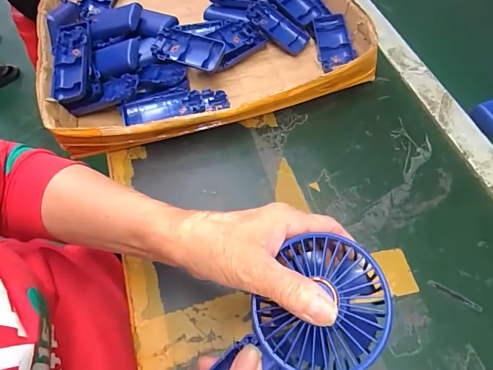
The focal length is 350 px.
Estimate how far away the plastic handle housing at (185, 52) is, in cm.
46.4
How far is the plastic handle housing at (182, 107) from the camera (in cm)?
44.4
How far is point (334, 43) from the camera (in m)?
0.48
